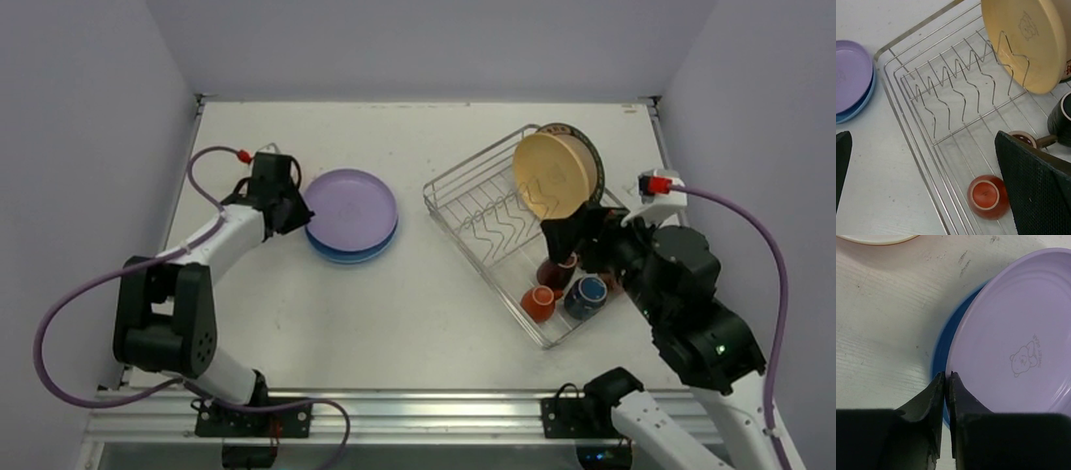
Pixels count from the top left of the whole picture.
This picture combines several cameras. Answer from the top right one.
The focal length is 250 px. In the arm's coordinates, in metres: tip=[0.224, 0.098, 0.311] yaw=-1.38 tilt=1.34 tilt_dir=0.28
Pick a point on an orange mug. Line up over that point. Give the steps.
Orange mug: at (988, 195)
Going straight down, the gripper lands at: (983, 177)
Error right in the picture ≈ 0.005 m
Error up in the picture ≈ -0.024 m
Picture right, in the arm's axes = (cos(yaw), sin(yaw)) = (cos(-1.38), sin(-1.38)) = (0.190, -0.982)
Picture up, in the arm's axes = (-sin(yaw), cos(yaw)) = (0.982, 0.190)
Move = error right × picture right + error up × picture up = 0.005 × (0.190, -0.982) + (-0.024) × (0.982, 0.190) = (-0.023, -0.009) m
New position = tip + move = (0.224, 0.098) + (-0.023, -0.009) = (0.201, 0.089) m
Distance to move = √((-0.023)² + (-0.009)²) = 0.025 m
Lined up already (within 0.02 m)? 0.025 ≥ 0.02, so no
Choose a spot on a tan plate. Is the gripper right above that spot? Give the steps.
Tan plate: at (1024, 27)
Going straight down, the gripper lands at: (983, 177)
Error right in the picture ≈ 0.091 m
Error up in the picture ≈ 0.213 m
Picture right, in the arm's axes = (cos(yaw), sin(yaw)) = (cos(-1.38), sin(-1.38)) = (0.190, -0.982)
Picture up, in the arm's axes = (-sin(yaw), cos(yaw)) = (0.982, 0.190)
Move = error right × picture right + error up × picture up = 0.091 × (0.190, -0.982) + 0.213 × (0.982, 0.190) = (0.226, -0.049) m
New position = tip + move = (0.224, 0.098) + (0.226, -0.049) = (0.450, 0.049) m
Distance to move = √(0.226² + (-0.049)²) = 0.231 m
Lined up (within 0.02 m)? 0.231 ≥ 0.02, so no
